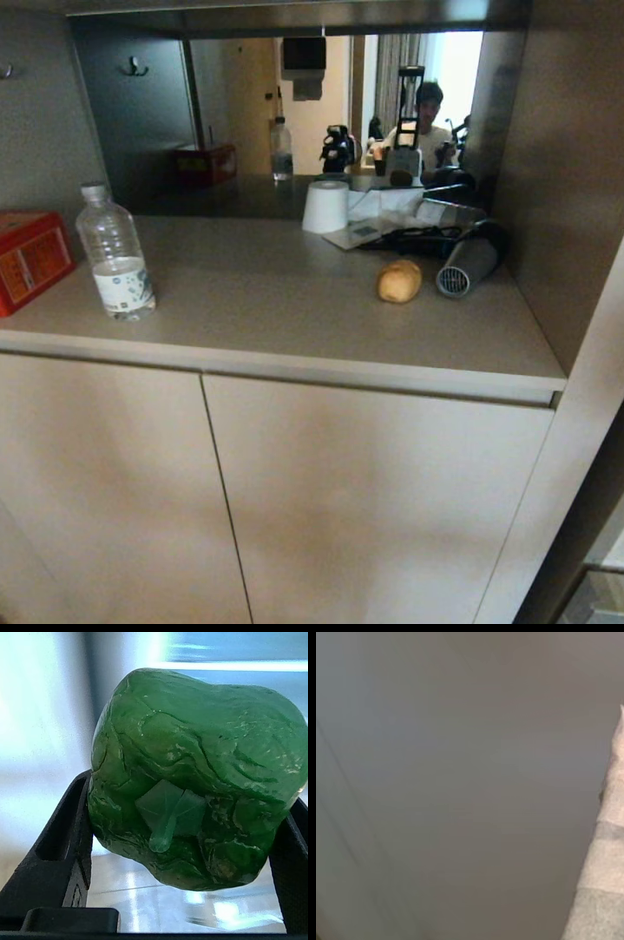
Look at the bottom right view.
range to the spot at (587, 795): 80.8 cm
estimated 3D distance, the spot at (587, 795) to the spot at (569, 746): 8.7 cm
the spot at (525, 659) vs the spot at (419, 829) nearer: the spot at (525, 659)
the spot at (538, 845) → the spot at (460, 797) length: 13.2 cm
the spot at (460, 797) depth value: 89.4 cm
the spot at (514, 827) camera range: 91.1 cm
